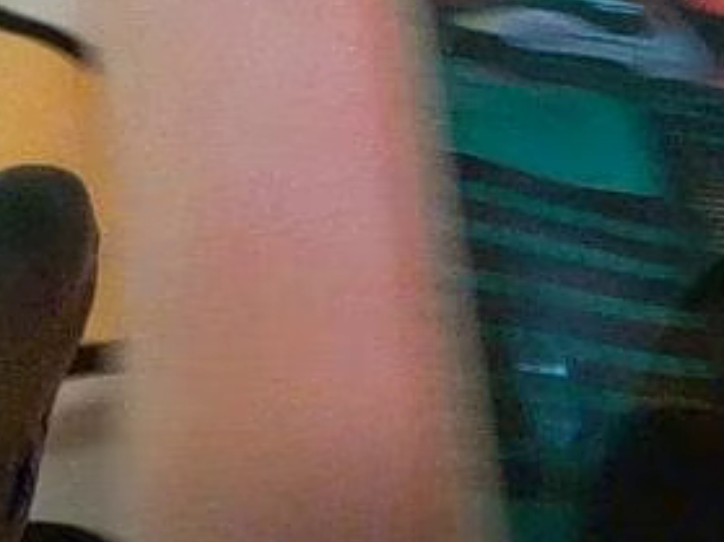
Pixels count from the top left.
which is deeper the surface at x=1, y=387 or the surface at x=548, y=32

The surface at x=548, y=32 lies farther out.

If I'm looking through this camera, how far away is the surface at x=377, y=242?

Maybe 10.1 centimetres.

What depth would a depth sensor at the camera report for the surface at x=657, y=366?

I'd say 9.7 centimetres.

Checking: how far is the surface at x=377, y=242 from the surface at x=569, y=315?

1.9 centimetres or so.

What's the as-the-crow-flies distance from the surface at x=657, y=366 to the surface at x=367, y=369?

About 2.6 centimetres.

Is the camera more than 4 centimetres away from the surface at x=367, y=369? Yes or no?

Yes

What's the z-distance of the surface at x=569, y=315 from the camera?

Around 9.8 centimetres.

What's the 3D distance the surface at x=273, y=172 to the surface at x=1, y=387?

Roughly 3.8 centimetres.

